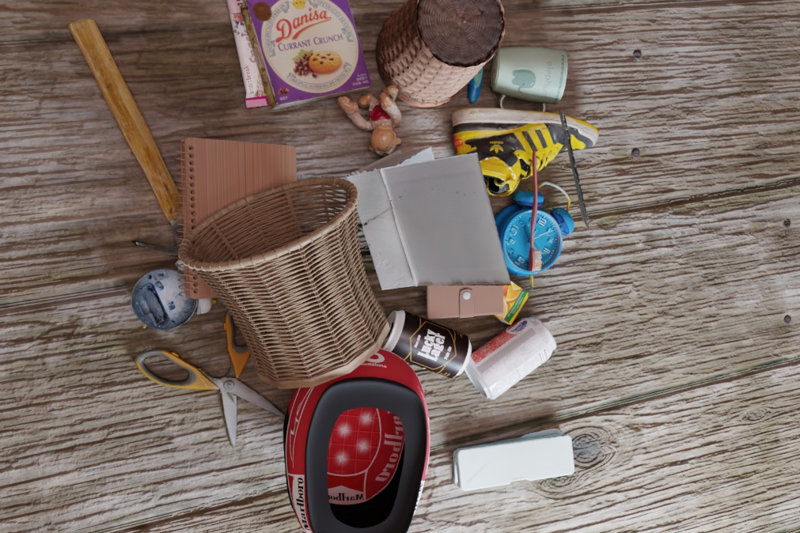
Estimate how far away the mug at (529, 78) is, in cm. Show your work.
Endpoints: (491, 75), (567, 75)
True size ≈ 11.6 cm
Size in pixels = 567 - 491 = 76 px
Focal length ≈ 730 px
Depth = focal length × true size / size in pixels = 730 × 11.6 / 76 = 111.4 cm
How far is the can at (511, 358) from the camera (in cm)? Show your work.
Endpoints: (472, 384), (547, 329)
True size ≈ 14.6 cm
Size in pixels = √((547 - 472)² + (384 - 329)²) = 93 px
Depth = focal length × true size / size in pixels = 730 × 14.6 / 93 = 114.6 cm
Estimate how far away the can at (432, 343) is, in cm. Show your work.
Endpoints: (388, 320), (471, 352)
True size ≈ 13.5 cm
Size in pixels = √((471 - 388)² + (352 - 320)²) = 89 px
Depth = focal length × true size / size in pixels = 730 × 13.5 / 89 = 110.7 cm
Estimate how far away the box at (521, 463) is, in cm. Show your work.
Endpoints: (453, 470), (573, 450)
True size ≈ 19.7 cm
Size in pixels = √((573 - 453)² + (470 - 450)²) = 122 px
Depth = focal length × true size / size in pixels = 730 × 19.7 / 122 = 117.9 cm
